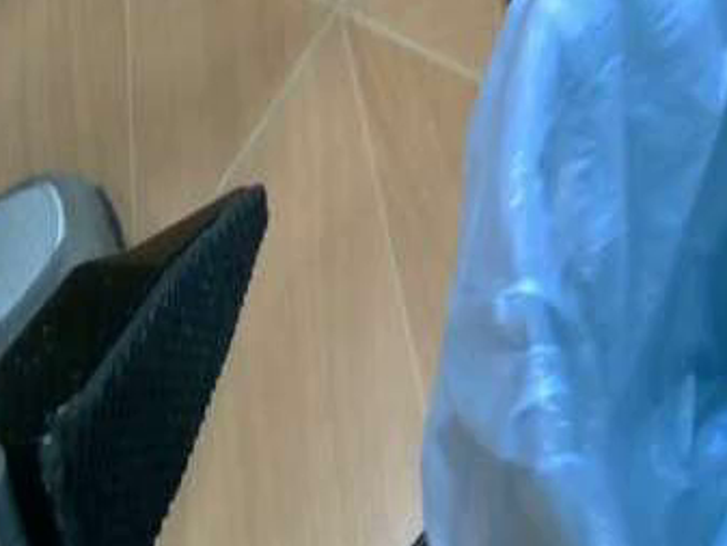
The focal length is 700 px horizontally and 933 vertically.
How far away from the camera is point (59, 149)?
1.448ft

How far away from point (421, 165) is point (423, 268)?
5.0 centimetres

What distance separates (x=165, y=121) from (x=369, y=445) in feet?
0.655

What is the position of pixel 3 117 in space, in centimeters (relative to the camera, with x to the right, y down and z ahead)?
(-21.2, -7.1, 45.6)

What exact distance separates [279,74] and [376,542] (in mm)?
220

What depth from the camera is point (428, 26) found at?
0.430m

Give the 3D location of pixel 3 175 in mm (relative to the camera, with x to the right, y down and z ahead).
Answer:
(-203, -43, 439)

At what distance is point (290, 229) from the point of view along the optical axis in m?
0.393

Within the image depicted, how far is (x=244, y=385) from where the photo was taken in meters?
0.366

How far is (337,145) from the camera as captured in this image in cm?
40.9

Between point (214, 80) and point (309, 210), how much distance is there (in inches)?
3.85

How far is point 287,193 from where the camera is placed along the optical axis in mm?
403

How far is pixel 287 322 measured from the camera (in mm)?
374

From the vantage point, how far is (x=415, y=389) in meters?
0.349

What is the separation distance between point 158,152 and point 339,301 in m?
0.135

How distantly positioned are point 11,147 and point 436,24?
0.257 meters

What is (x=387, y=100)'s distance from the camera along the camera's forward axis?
16.34 inches

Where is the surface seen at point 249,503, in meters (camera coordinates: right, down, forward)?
(-0.051, 0.080, 0.344)
